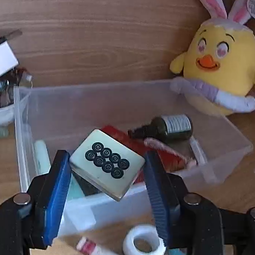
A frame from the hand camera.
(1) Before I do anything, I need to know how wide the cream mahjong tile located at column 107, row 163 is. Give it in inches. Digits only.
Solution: 1.4
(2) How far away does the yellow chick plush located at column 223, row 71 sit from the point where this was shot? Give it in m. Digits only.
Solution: 0.334
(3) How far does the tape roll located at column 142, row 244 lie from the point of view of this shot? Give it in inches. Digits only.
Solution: 7.7
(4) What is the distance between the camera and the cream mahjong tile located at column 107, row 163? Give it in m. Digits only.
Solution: 0.116
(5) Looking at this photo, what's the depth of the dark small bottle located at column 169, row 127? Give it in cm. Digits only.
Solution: 29.4
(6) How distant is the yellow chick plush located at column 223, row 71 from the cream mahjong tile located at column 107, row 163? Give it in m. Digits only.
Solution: 0.300
